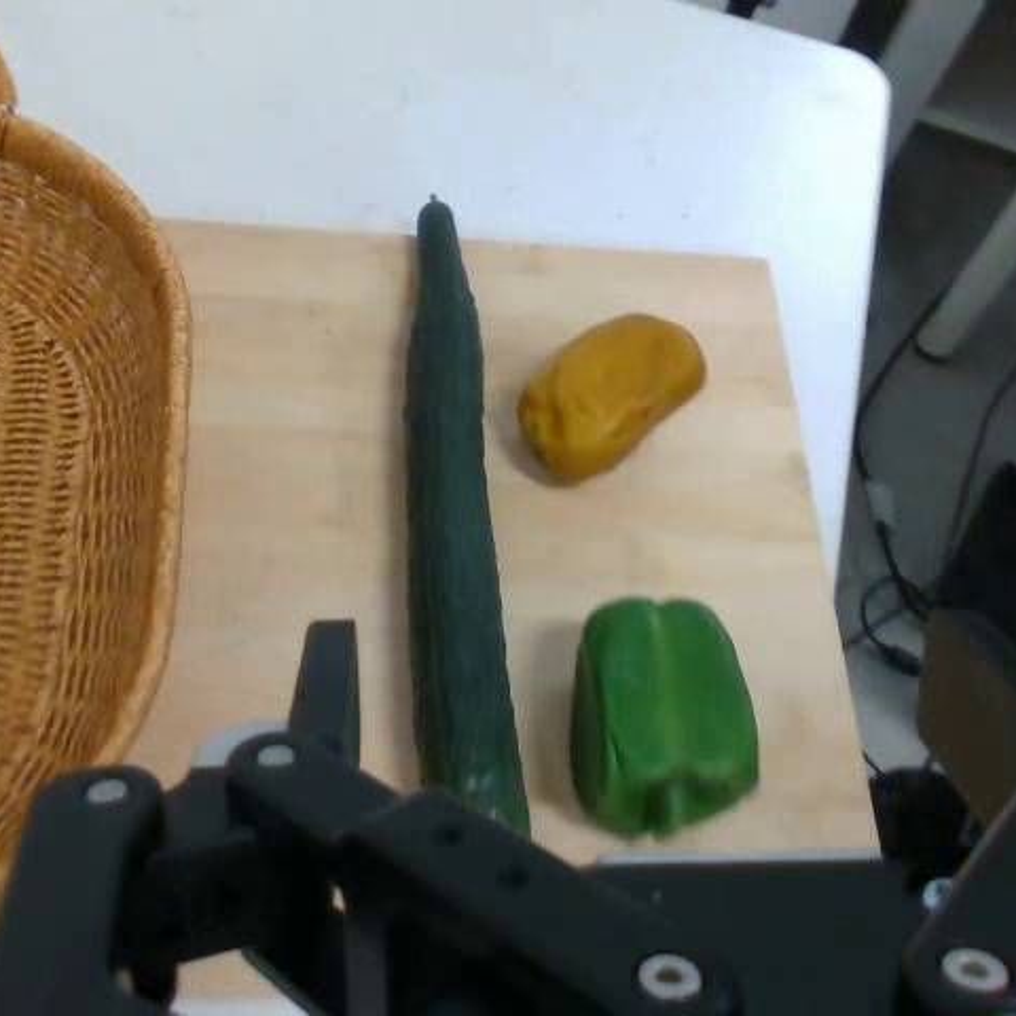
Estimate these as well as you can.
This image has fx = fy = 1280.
[request] If the camera turned away from the glossy green pepper @ column 665, row 724 by mistake, from which edge of the view would the glossy green pepper @ column 665, row 724 leave, left or right?
[reply] right
[request] To set a sponge in the opposite half of the image from the glossy green pepper @ column 665, row 724, should the robot put it in the right or left half?
[reply] left
